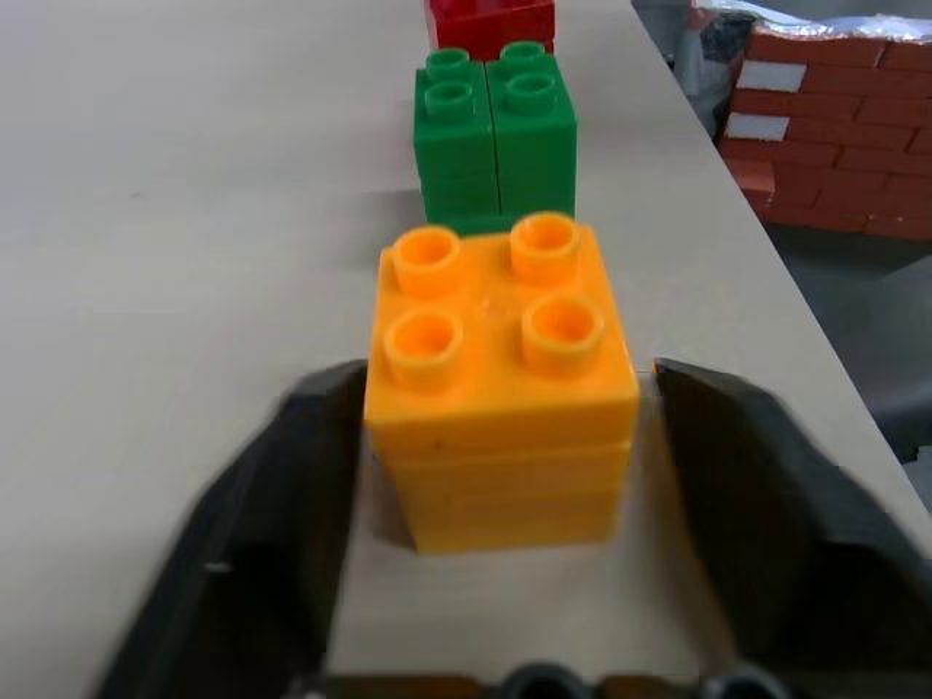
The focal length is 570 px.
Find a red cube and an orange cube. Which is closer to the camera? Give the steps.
Red cube: at (488, 22), depth ≈ 13.8 cm
Orange cube: at (503, 379), depth ≈ 6.8 cm
Depths: 6.8 < 13.8
Closer to the camera: orange cube
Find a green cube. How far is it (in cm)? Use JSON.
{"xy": [501, 128], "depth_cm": 10.4}
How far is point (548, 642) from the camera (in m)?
0.08
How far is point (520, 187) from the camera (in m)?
0.11
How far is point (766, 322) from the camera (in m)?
0.12
